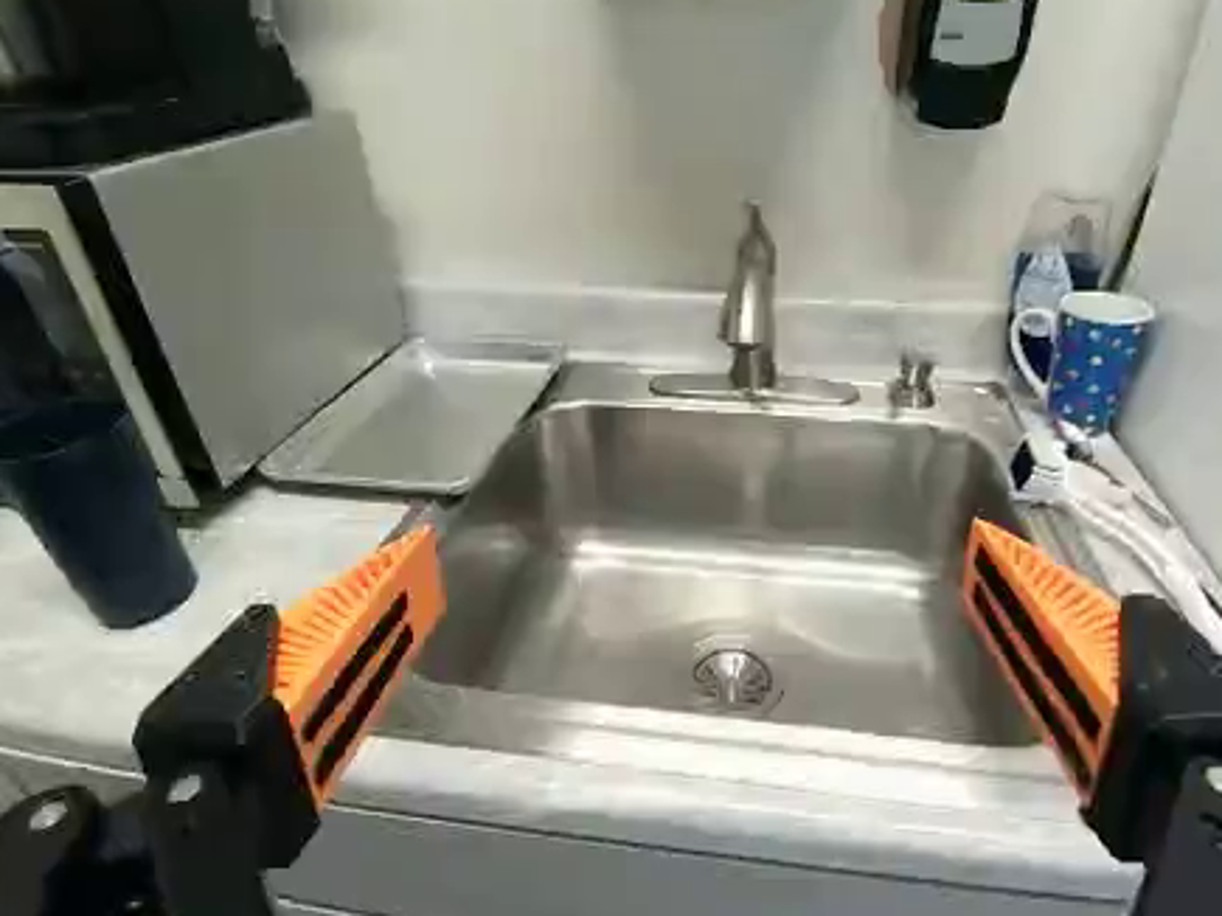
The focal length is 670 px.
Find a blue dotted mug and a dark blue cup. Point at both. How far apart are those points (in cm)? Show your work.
Blue dotted mug: at (1094, 355), depth ≈ 67.9 cm
Dark blue cup: at (94, 507), depth ≈ 46.6 cm
Difference across the image ≈ 83.7 cm
Depth difference = 67.9 - 46.6 = 21.3 cm
Distance = sqrt(difference across the image^2 + depth difference^2) = sqrt(83.7^2 + 21.3^2) = 86.4 cm
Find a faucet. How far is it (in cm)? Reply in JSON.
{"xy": [751, 293], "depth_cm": 76.1}
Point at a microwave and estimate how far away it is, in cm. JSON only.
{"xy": [248, 293], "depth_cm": 63.6}
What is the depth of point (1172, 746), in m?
0.109
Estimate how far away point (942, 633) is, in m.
0.736
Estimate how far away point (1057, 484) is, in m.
0.611
